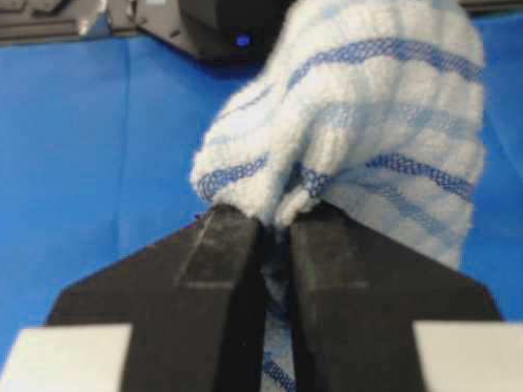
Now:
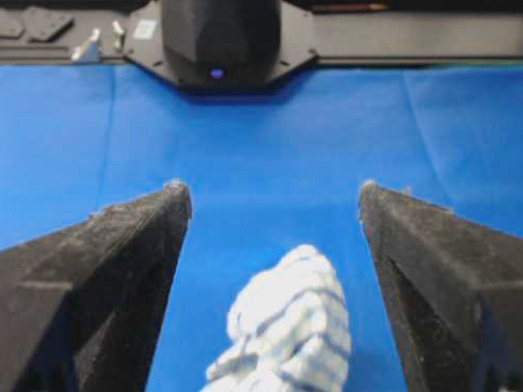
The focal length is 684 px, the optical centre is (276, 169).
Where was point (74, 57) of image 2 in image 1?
[82, 31]
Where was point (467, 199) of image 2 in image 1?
out of view
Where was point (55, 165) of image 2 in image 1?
[67, 162]
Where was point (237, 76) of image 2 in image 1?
[264, 43]
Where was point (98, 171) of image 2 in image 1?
[116, 167]
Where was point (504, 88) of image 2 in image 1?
out of view
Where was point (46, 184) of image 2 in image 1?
[59, 186]
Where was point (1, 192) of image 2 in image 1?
[10, 199]
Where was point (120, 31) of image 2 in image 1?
out of view
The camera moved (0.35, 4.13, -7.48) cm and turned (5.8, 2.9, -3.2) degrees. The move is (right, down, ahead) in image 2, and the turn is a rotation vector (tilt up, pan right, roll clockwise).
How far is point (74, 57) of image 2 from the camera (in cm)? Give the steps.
In image 1: (82, 31)
Lens distortion: small
Corrected for the turn = (82, 31) rotated by (-5.8, -2.9, 3.2) degrees = (54, 89)
Shift in y = 89 - 57 = 32 px
Pixels from centre = 89 - 169 = -80 px
Depth = (focal length * move down - pixels from centre * move ahead) / shift = (684 * 4.13 - (-80) * (-7.48)) / 32 = (2824.92 - 598.4) / 32 = 2226.52 / 32 = 69.6 cm
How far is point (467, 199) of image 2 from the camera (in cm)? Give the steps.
In image 1: out of view, so can't triangulate
Estimated depth ~ 57.6 cm
